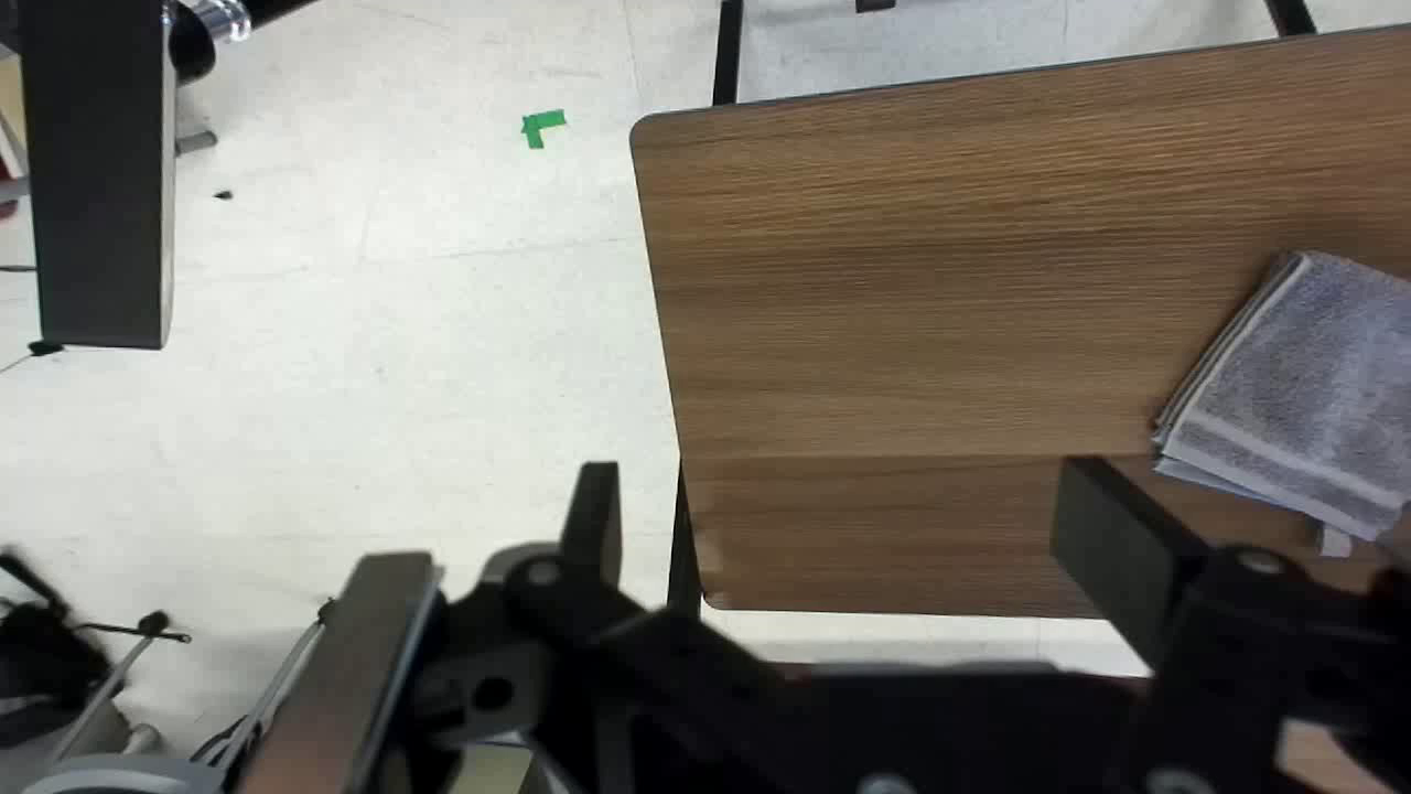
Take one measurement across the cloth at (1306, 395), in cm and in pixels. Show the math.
True size ≈ 18.4 cm
Opposite edges: (1267, 503), (1355, 263)
Apparent size = √((1355 − 1267)² + (503 − 263)²) = 256 px
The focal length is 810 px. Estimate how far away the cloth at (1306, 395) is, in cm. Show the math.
Depth = focal length × true size / apparent size = 810 × 18.4 / 256 = 58.2 cm
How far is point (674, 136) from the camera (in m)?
0.58
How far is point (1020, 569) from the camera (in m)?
0.70
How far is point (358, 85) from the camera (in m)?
1.31
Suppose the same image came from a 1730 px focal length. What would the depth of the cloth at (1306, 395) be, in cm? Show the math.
Depth = focal length × true size / apparent size = 1730 × 18.4 / 256 = 124.3 cm
